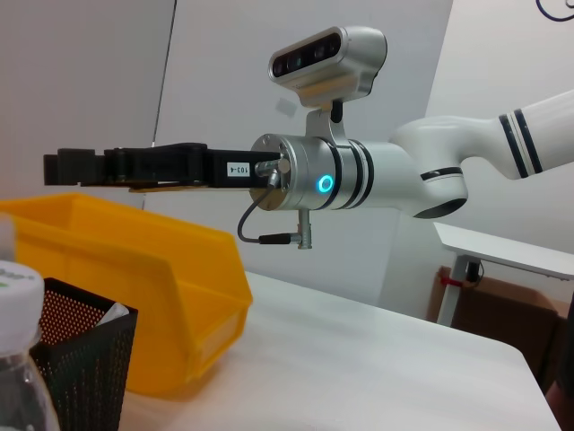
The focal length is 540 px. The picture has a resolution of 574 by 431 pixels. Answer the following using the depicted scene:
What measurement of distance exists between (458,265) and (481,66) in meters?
0.902

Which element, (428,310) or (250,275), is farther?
(428,310)

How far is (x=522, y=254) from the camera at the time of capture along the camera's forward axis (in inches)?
80.07

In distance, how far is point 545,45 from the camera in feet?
7.768

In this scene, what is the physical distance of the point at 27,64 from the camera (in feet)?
1.752

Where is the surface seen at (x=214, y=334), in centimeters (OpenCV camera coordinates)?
(-5.6, 9.8, 46.0)

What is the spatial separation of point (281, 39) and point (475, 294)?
183.3 cm

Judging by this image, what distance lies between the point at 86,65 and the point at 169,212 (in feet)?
0.961

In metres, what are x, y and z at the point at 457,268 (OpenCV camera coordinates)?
(0.693, 0.200, 2.154)

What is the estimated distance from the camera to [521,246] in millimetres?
2233

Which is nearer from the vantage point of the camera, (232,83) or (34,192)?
(34,192)

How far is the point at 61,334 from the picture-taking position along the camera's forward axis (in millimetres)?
355

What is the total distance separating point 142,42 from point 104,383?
0.546 m

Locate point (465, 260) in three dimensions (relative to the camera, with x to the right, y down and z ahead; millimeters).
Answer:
(721, 168, 2146)

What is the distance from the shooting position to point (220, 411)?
45.3 centimetres

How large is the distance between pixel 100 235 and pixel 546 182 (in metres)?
2.334

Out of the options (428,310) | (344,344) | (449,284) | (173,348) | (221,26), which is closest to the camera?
(173,348)

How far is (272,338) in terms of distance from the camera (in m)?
0.621

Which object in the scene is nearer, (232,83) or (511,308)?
(232,83)

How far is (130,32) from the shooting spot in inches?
27.85

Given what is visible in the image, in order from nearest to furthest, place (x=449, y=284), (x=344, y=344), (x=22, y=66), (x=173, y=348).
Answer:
(x=173, y=348) < (x=22, y=66) < (x=344, y=344) < (x=449, y=284)

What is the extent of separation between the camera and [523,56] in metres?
2.383

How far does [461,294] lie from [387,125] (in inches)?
67.80
